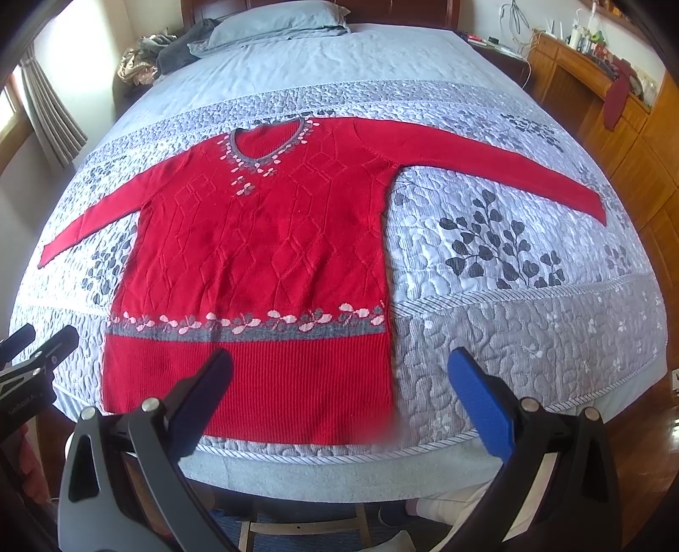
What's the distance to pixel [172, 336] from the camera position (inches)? Looks like 10.6 in.
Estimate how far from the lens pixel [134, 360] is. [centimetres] Depth: 25.0 cm.
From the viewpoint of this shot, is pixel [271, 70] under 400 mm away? no
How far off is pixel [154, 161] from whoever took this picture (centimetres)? It's roughly 46.1 cm from the lens.
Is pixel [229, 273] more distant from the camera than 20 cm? yes
